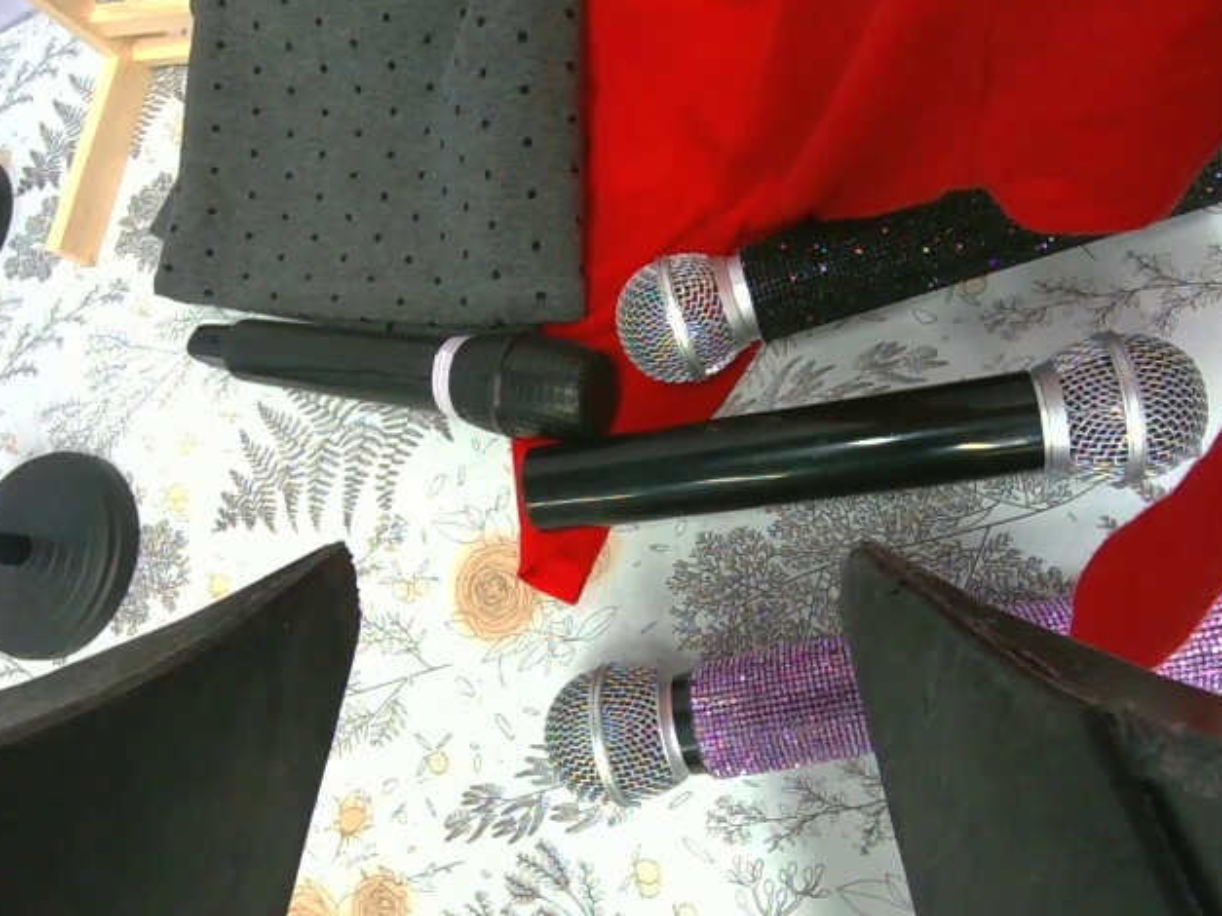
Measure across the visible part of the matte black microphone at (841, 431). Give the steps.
Actual span ≈ 22.9 cm
Endpoints: (525, 456), (1205, 403)
Span in the image = √((1205 - 525)² + (456 - 403)²) = 682 px
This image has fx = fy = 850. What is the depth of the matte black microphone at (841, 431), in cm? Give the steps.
Distance = focal length × actual span / span in the image = 850 × 22.9 / 682 = 28.5 cm
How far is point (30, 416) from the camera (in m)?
0.49
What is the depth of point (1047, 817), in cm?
8.0
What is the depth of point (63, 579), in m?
0.43
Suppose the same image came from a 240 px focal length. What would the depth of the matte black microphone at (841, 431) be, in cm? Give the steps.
Distance = focal length × actual span / span in the image = 240 × 22.9 / 682 = 8.1 cm
